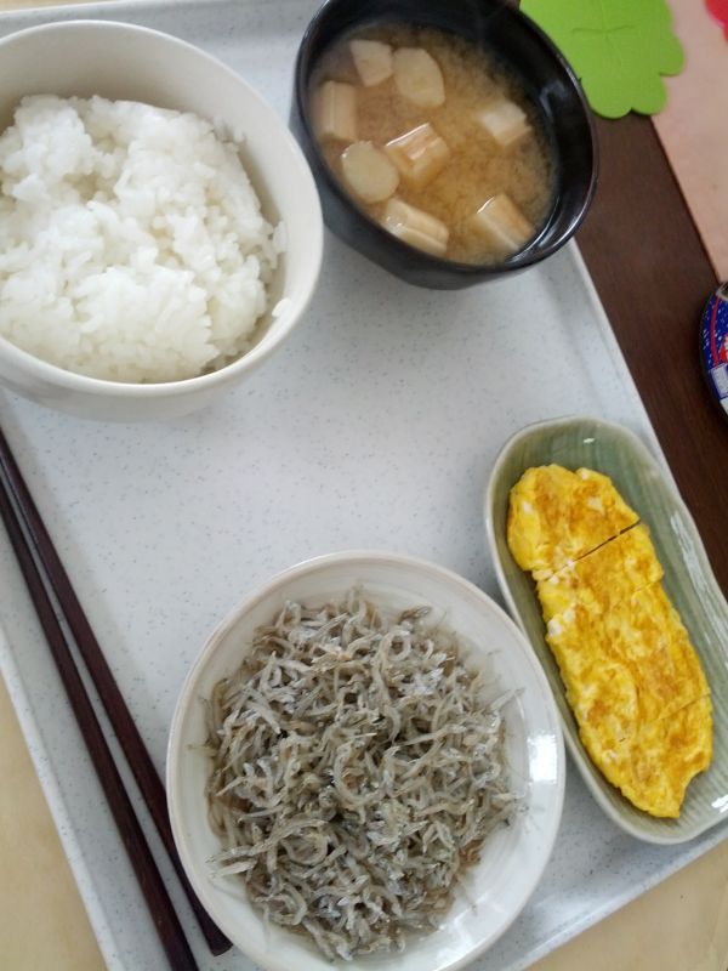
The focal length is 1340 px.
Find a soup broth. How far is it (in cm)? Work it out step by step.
Location: (434, 141)
Edge pixels: (333, 46), (534, 236)
Span in pixels = √((534 − 333)² + (236 − 46)²) = 277 px
Actual span ≈ 10.1 cm
Distance from the camera = focal length × actual span / span in pixels = 1340 × 10.1 / 277 = 48.9 cm
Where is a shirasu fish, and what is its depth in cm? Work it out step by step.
Location: (352, 771)
Edge pixels: (348, 957), (359, 592)
Span in pixels = √((359 − 348)² + (957 − 592)²) = 365 px
Actual span ≈ 11.9 cm
Distance from the camera = focal length × actual span / span in pixels = 1340 × 11.9 / 365 = 43.7 cm
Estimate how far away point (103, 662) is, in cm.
43.0
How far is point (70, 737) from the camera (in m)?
0.424
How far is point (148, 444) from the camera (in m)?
0.455
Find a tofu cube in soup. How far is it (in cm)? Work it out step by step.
Location: (419, 154)
Edge pixels: (398, 168), (443, 138)
Span in pixels = √((443 − 398)² + (168 − 138)²) = 54 px
Actual span ≈ 1.9 cm
Distance from the camera = focal length × actual span / span in pixels = 1340 × 1.9 / 54 = 47.1 cm
